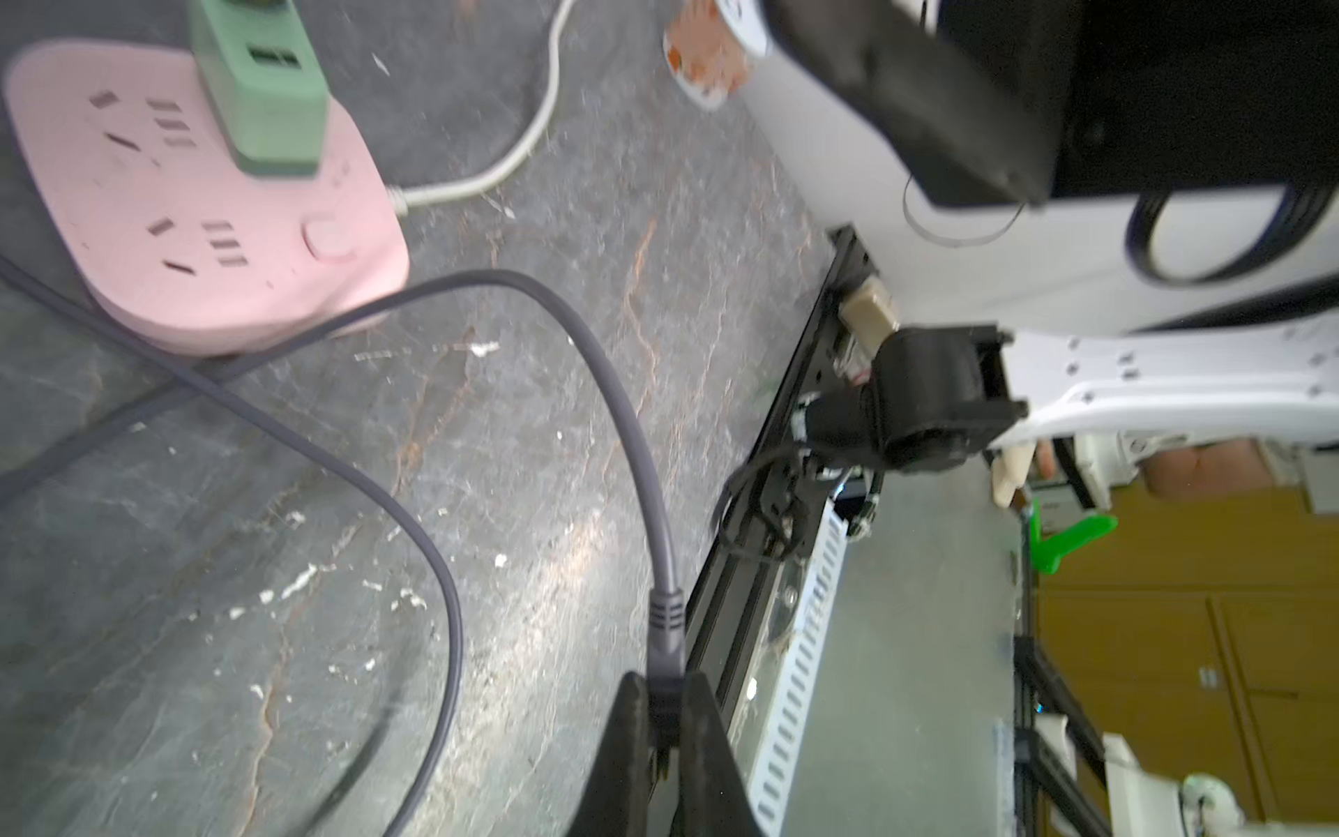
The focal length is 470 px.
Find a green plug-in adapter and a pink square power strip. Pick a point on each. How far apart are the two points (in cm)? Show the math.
Green plug-in adapter: at (253, 50), depth ≈ 14.5 cm
Pink square power strip: at (220, 259), depth ≈ 16.5 cm
Difference across the image ≈ 6.2 cm
Depth difference = 16.5 − 14.5 = 2.0 cm
Distance = √(difference across the image² + depth difference²) = √(6.2² + 2.0²) = 6.5 cm
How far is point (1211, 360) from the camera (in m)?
0.274
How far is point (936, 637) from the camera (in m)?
0.496
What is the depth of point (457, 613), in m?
0.214
